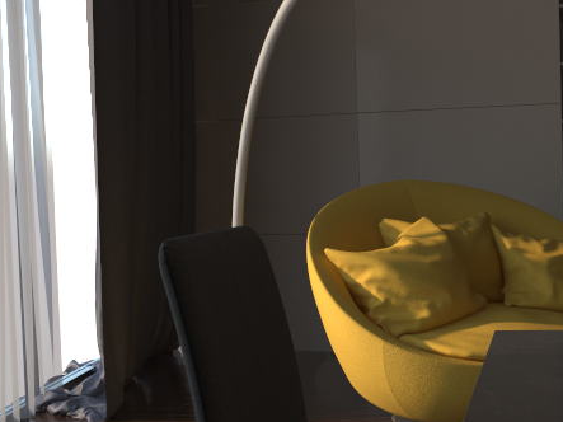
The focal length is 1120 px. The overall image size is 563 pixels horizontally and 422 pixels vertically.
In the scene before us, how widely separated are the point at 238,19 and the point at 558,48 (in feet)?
6.22

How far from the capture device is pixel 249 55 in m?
6.71

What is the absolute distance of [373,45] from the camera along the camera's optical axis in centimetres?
642

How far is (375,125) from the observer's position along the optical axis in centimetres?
644

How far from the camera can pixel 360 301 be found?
445 centimetres

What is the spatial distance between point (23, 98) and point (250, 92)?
3.69 ft

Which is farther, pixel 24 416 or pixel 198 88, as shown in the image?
pixel 198 88

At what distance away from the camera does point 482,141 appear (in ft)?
20.6

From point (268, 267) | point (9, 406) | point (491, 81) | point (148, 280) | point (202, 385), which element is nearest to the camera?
point (202, 385)

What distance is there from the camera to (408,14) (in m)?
6.37

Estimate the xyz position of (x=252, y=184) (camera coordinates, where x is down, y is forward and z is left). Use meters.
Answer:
(-0.16, 6.74, 0.17)

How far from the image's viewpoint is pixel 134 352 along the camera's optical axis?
5750 mm

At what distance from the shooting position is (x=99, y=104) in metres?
5.07

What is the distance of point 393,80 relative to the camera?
640cm

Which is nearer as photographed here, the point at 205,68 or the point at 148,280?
the point at 148,280

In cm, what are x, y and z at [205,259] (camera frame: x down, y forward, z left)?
(6, 132, 9)

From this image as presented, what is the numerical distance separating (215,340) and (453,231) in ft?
11.8

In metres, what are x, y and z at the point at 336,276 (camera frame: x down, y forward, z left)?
(0.26, 4.43, -0.22)

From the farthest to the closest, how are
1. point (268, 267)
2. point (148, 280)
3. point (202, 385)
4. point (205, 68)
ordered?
point (205, 68), point (148, 280), point (268, 267), point (202, 385)

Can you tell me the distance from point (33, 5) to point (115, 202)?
971 mm

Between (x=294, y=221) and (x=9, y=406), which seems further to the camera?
(x=294, y=221)

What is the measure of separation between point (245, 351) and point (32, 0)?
4108mm

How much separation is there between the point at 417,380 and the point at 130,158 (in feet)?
6.85
